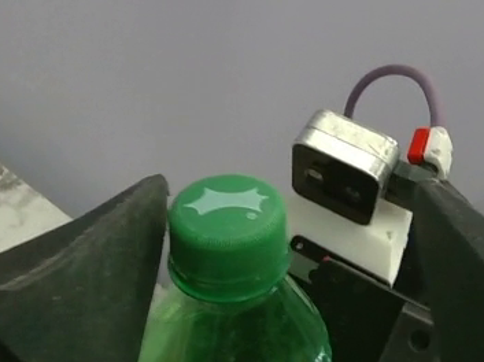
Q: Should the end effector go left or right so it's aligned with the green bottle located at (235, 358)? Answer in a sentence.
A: To center on the green bottle located at (235, 358), the arm must translate left.
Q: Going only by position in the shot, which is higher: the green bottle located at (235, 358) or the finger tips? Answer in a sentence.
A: The finger tips are higher in the shot.
